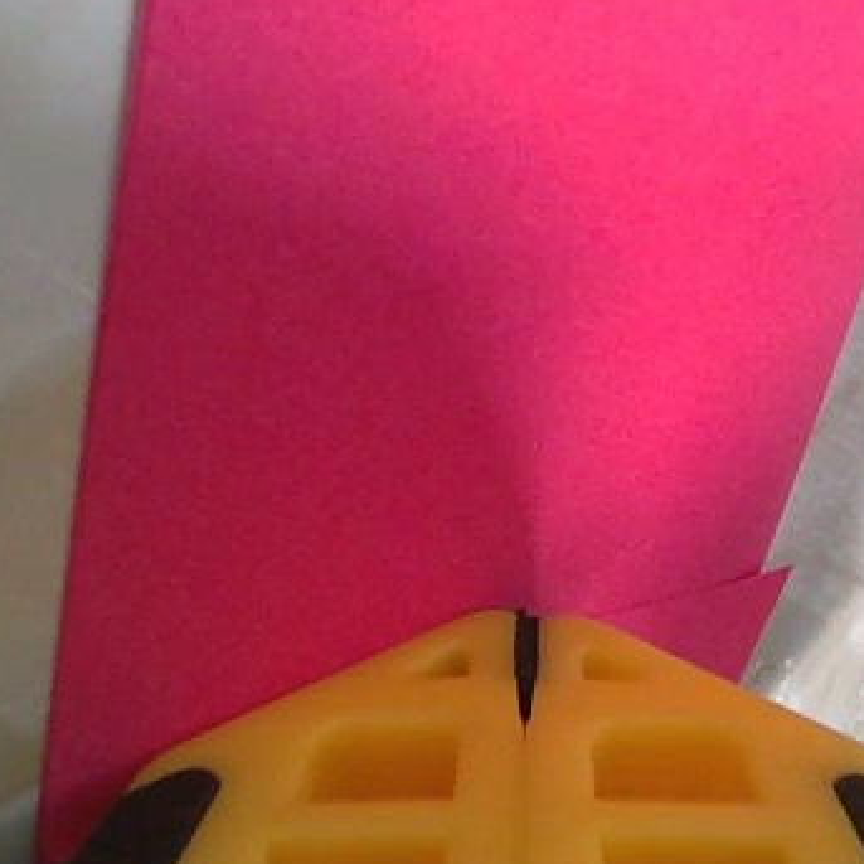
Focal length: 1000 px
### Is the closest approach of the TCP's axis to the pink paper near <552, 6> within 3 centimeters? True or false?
False.

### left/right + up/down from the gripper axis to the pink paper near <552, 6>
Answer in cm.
Move 0.2 centimeters right and 6.0 centimeters up.

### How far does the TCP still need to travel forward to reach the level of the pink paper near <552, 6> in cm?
0.5 centimeters ahead.

